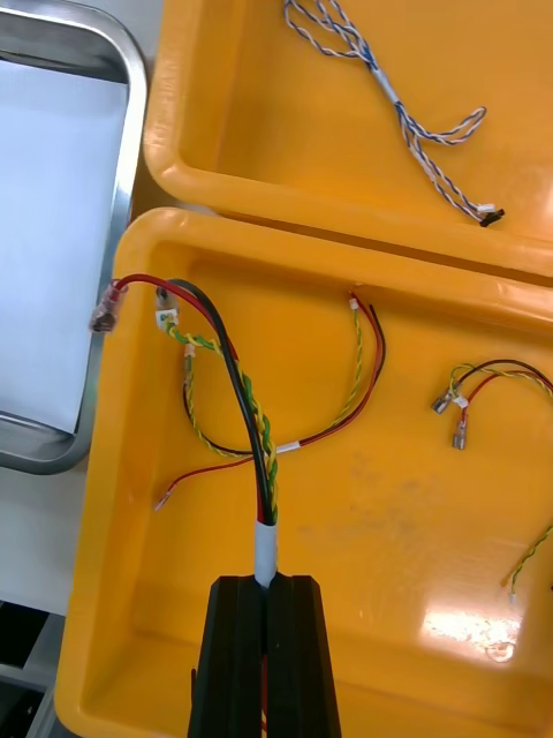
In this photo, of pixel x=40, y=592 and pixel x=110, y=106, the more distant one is pixel x=40, y=592.
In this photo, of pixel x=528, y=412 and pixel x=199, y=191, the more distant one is pixel x=528, y=412.
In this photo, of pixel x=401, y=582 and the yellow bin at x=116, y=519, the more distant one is pixel x=401, y=582.
